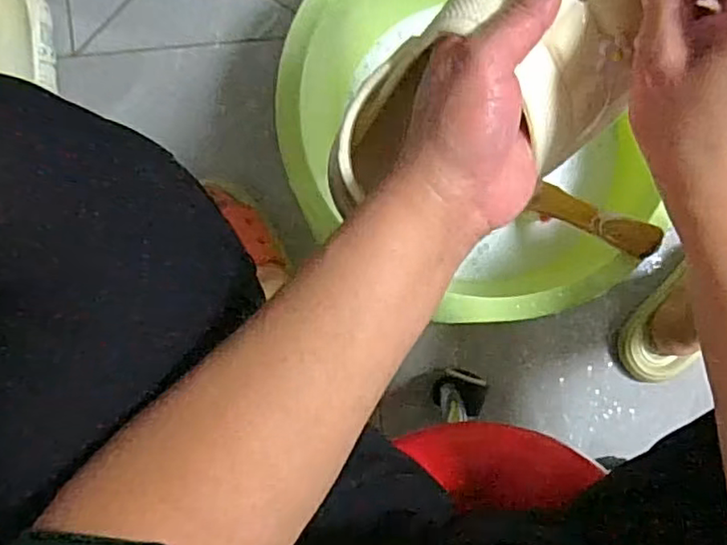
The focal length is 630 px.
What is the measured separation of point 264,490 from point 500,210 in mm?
158

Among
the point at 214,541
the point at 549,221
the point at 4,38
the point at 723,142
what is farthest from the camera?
the point at 4,38

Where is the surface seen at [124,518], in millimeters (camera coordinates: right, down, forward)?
(-85, 91, 258)

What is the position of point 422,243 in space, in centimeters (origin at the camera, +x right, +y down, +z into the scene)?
(2.8, -1.3, 28.2)

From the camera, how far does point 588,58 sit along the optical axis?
11.48 inches

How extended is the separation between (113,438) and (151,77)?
550 millimetres

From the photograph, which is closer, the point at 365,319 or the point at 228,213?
the point at 365,319

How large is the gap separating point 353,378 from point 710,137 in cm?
18.2

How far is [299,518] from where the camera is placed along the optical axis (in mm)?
290

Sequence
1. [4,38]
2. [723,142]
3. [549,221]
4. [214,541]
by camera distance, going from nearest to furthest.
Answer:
1. [723,142]
2. [214,541]
3. [549,221]
4. [4,38]

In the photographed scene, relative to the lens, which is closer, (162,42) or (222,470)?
(222,470)

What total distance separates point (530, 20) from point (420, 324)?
14.6cm

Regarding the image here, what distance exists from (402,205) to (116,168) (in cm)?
16.9

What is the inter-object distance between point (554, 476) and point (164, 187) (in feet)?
1.180

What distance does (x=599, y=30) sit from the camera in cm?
28.6

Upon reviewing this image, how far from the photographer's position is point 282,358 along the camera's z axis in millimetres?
276

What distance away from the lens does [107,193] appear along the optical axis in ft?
1.191

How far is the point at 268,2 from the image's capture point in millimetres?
751

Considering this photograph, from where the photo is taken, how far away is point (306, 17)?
0.554 metres

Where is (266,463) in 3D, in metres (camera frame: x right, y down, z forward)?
(-0.036, 0.077, 0.268)

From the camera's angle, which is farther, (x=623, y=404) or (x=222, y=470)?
(x=623, y=404)

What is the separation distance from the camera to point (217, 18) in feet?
2.444

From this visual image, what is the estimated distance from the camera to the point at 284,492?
0.905 ft
